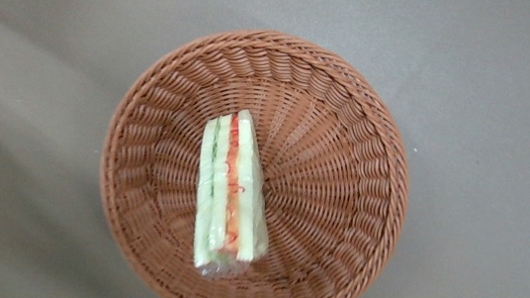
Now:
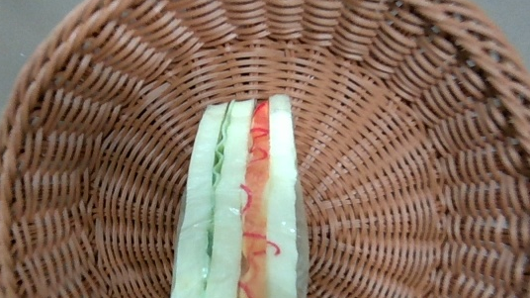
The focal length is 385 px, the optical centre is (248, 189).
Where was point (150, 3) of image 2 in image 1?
[169, 75]
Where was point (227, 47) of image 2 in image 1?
[215, 85]
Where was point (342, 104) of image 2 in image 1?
[282, 108]
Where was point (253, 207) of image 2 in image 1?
[231, 171]
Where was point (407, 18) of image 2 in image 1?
[300, 62]
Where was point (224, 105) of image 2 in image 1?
[216, 119]
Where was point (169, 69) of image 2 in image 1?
[185, 102]
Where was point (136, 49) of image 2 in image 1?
[166, 96]
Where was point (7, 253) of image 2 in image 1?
[116, 214]
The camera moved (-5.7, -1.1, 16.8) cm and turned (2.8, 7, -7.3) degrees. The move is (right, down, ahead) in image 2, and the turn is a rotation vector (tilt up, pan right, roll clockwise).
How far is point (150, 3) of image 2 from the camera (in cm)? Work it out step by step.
Same point in image 1: (169, 75)
Lens distortion: small
Without the rotation = (169, 75) rotated by (-2.8, -7, 7.3) degrees = (135, 80)
Disparity in y = 80 - 3 = 77 px
Pixels from centre = 80 - 189 = -109 px
Depth = (focal length * move down - pixels from centre * move ahead) / disparity = (385 * (-1.1) - (-109) * 16.8) / 77 = (-423.5 - (-1831.2)) / 77 = 1407.7 / 77 = 18.3 cm
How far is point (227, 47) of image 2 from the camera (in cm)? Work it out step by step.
Same point in image 1: (215, 85)
Lens distortion: small
Without the rotation = (215, 85) rotated by (-2.8, -7, 7.3) degrees = (180, 97)
Disparity in y = 97 - 47 = 50 px
Pixels from centre = 97 - 189 = -92 px
Depth = (focal length * move down - pixels from centre * move ahead) / disparity = (385 * (-1.1) - (-92) * 16.8) / 50 = (-423.5 - (-1545.6)) / 50 = 1122.1 / 50 = 22.4 cm
